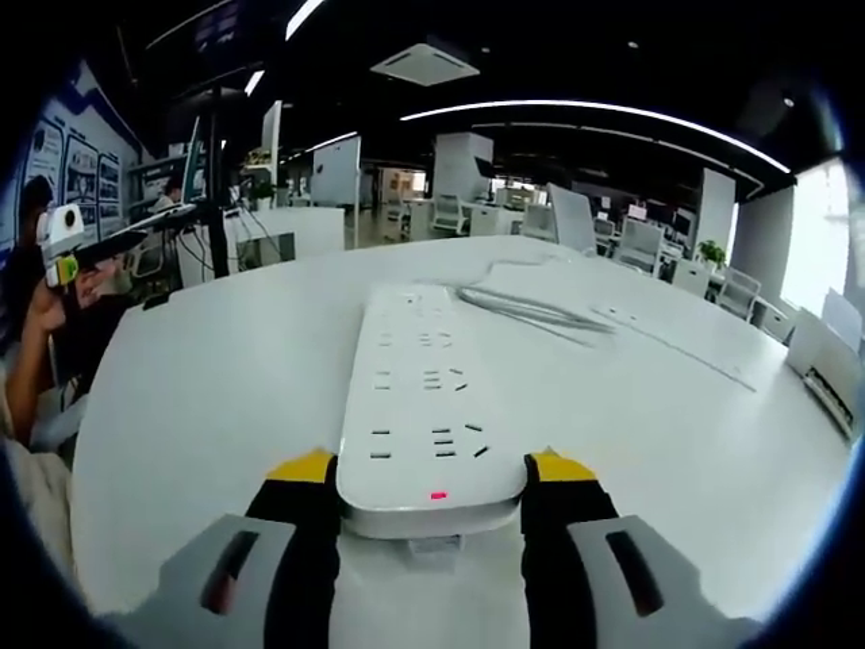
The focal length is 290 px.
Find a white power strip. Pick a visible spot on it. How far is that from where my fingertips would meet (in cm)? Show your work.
Where the fingertips would meet: at (455, 445), depth ≈ 12.8 cm
White power strip: at (430, 465), depth ≈ 8.9 cm
Forward = object depth - fingertip depth = 8.9 - 12.8 = -3.9 cm
Right of the fingertips ≈ -1.2 cm
Down from the fingertips ≈ -0.9 cm
Total distance = sqrt(forward^2 + right^2 + down^2) = sqrt((-3.9)^2 + (-1.2)^2 + (-0.9)^2) = 4.2 cm
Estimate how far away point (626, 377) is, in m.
0.210
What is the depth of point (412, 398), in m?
0.122
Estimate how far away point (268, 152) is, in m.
2.367
